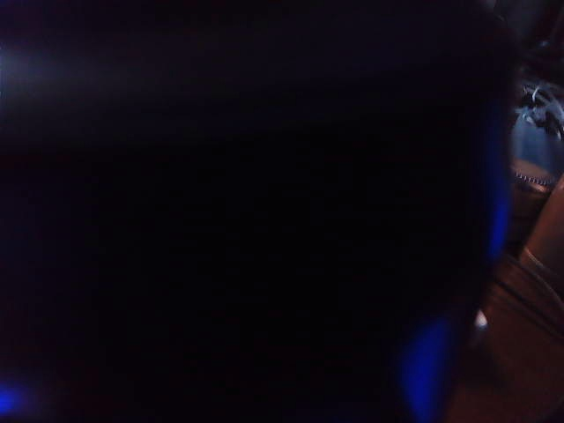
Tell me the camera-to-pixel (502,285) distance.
0.358 m

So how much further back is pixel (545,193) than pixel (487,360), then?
0.084 m

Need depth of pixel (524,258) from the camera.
0.378 m

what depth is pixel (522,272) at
0.376 m

